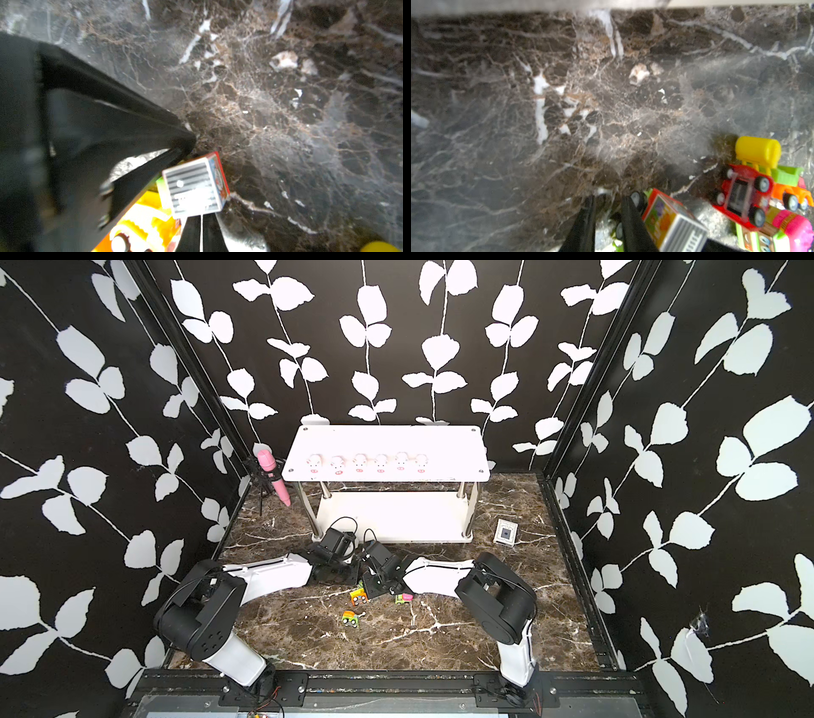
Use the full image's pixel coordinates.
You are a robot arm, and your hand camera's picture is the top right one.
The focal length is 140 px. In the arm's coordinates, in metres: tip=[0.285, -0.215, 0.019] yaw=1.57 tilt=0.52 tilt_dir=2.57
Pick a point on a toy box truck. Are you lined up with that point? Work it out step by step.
Toy box truck: pixel (672, 225)
Spot straight below the gripper: (606, 197)
Error right in the image ≈ 0.024 m
Error up in the image ≈ 0.002 m
Image right, in the arm's axes = (cos(yaw), sin(yaw)) = (cos(1.57), sin(1.57)) = (0.001, 1.000)
Image up, in the arm's axes = (-sin(yaw), cos(yaw)) = (-1.000, 0.001)
Move = error right × image right + error up × image up = 0.024 × (0.001, 1.000) + 0.002 × (-1.000, 0.001) = (-0.002, 0.024) m
New position = tip + move = (0.285, -0.215) + (-0.002, 0.024) = (0.283, -0.191) m
Length of the move = √((-0.002)² + 0.024²) = 0.024 m
Lined up (within 0.02 m)? 0.024 ≥ 0.02, so no
